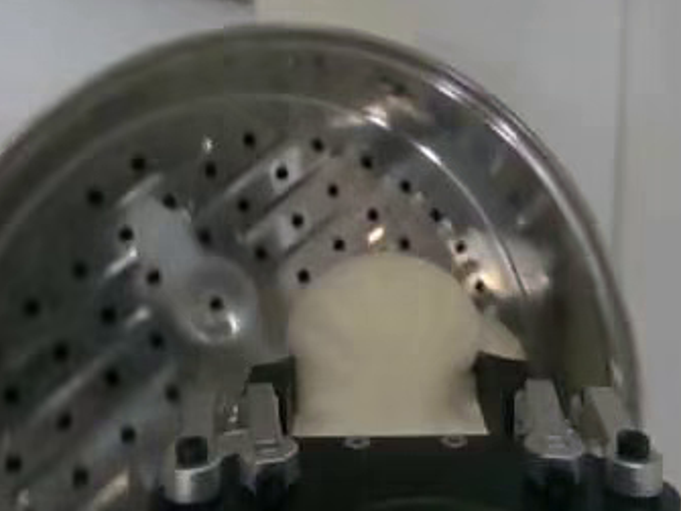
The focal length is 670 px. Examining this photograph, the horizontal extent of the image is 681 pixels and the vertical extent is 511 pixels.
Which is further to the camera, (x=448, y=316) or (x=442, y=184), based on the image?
(x=442, y=184)

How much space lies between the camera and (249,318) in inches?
12.61

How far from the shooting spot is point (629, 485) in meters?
0.15

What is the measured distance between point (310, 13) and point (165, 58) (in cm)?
7.0

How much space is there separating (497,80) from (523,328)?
286 millimetres

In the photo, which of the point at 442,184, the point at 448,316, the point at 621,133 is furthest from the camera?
the point at 621,133

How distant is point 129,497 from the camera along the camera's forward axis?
29.6 centimetres

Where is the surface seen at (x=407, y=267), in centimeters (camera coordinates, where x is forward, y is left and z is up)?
(24.2, -2.4, -0.4)

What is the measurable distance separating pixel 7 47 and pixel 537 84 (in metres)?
0.41

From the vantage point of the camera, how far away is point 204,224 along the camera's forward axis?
0.32 metres

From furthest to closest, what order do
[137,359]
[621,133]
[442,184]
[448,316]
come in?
1. [621,133]
2. [442,184]
3. [137,359]
4. [448,316]

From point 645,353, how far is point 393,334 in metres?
0.38

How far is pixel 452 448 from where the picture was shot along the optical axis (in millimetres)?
164

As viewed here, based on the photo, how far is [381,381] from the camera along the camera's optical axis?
0.758 feet

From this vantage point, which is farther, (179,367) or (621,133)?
(621,133)

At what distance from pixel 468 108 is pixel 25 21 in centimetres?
31.5

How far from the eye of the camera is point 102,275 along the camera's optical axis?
30.1cm

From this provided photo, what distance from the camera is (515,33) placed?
0.56 meters

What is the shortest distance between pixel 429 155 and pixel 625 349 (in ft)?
0.43

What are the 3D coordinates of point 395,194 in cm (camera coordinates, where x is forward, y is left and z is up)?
(34.8, -2.9, 3.2)

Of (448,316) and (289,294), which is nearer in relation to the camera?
(448,316)

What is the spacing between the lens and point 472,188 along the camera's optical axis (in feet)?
1.11

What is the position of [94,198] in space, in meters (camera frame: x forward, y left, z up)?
(0.302, 0.110, 0.026)
